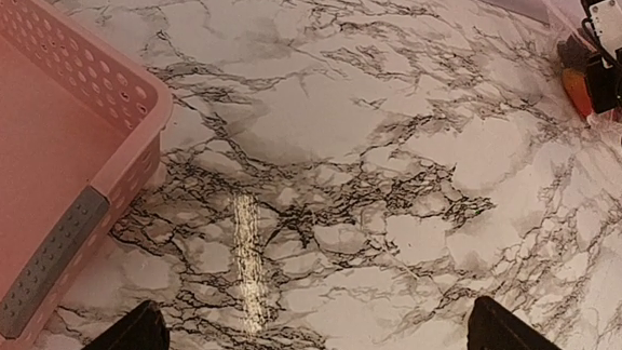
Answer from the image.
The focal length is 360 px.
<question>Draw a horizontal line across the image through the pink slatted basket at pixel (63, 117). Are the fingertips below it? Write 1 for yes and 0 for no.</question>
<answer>1.</answer>
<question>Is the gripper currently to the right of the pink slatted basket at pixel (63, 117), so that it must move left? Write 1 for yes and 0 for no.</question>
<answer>1</answer>
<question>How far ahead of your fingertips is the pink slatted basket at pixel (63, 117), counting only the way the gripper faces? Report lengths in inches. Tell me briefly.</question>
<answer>About 5.8 inches along the axis.</answer>
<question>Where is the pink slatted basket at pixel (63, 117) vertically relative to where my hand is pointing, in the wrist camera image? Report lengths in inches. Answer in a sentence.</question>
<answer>That's 0.2 inches up, gripper frame.</answer>
